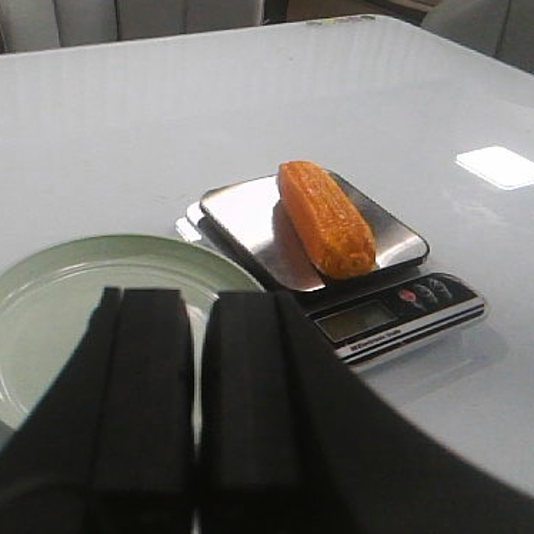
[request] If this photo were flipped vertically, which side would the scale at (377,314) be on, left or right?
A: left
B: right
[reply] B
[request] Dragging the scale at (377,314) to the left in the image: toward the centre or away from the centre?
A: away from the centre
B: toward the centre
[reply] B
